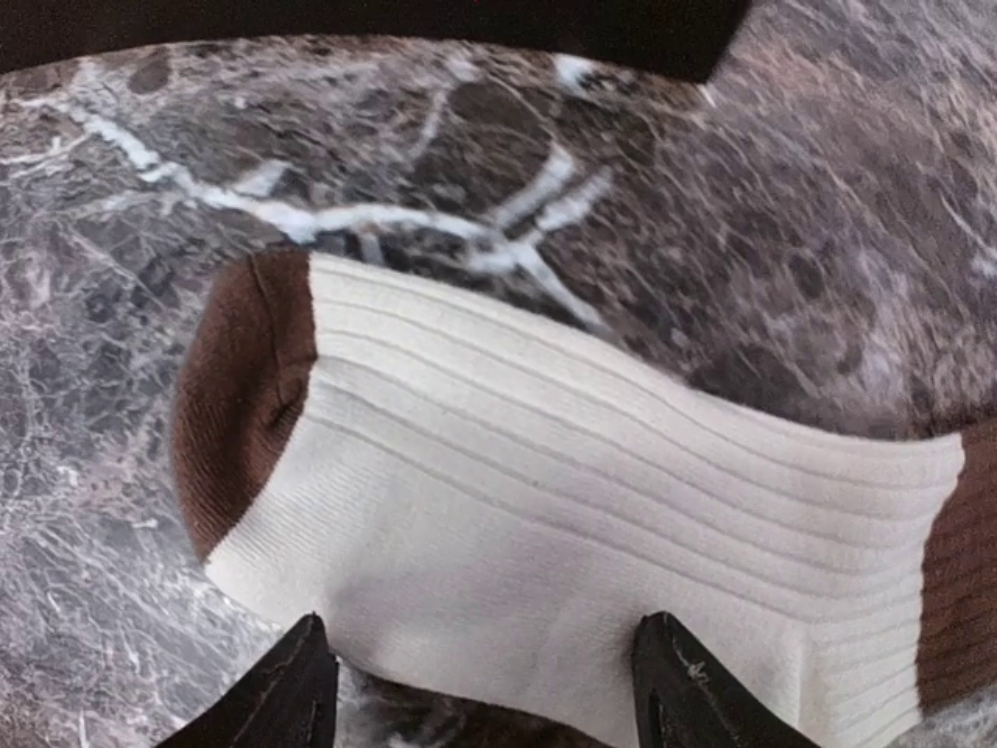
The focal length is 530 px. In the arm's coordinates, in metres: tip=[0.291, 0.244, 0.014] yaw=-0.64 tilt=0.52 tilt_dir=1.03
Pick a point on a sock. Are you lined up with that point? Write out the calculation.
Sock: at (421, 463)
Going straight down, the gripper lands at: (486, 643)
Offset right in the image ≈ -0.011 m
Offset up in the image ≈ 0.035 m
Image right, in the arm's axes = (cos(yaw), sin(yaw)) = (cos(-0.64), sin(-0.64)) = (0.802, -0.597)
Image up, in the arm's axes = (-sin(yaw), cos(yaw)) = (0.597, 0.802)
Move = offset right · image right + offset up · image up = -0.011 · (0.802, -0.597) + 0.035 · (0.597, 0.802) = (0.012, 0.035) m
New position = tip + move = (0.291, 0.244) + (0.012, 0.035) = (0.303, 0.279) m
Length of the move = √(0.012² + 0.035²) = 0.037 m
Lined up (within 0.02 m)? 0.037 ≥ 0.02, so no
